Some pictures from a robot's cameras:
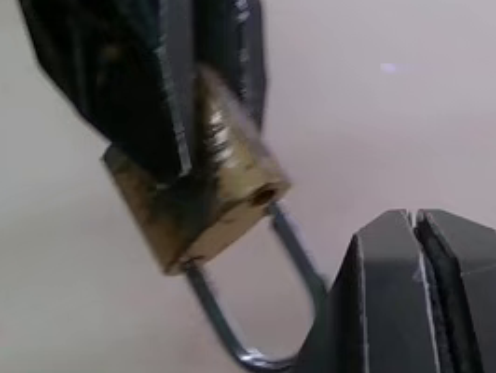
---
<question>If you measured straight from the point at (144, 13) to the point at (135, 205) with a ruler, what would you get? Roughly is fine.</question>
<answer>31 millimeters.</answer>
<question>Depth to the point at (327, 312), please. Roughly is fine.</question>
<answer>71 millimeters.</answer>
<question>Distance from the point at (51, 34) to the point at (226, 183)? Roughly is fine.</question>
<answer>34 millimeters.</answer>
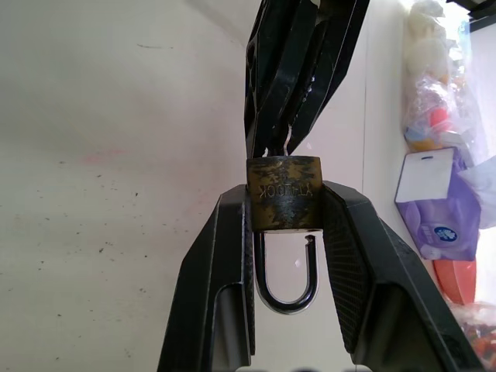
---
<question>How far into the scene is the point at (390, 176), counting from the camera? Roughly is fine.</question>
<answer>353 millimeters.</answer>
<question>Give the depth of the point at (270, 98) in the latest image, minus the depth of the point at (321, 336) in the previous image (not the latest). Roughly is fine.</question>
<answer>27 millimeters.</answer>
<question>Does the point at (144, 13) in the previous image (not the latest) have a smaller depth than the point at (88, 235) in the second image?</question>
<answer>Yes.</answer>
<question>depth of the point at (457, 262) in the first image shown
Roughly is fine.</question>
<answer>73 millimeters.</answer>
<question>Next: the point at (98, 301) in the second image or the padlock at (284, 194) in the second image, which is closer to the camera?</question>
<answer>The padlock at (284, 194) in the second image.</answer>
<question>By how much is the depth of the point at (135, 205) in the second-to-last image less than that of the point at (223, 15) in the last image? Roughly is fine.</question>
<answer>75 millimeters.</answer>
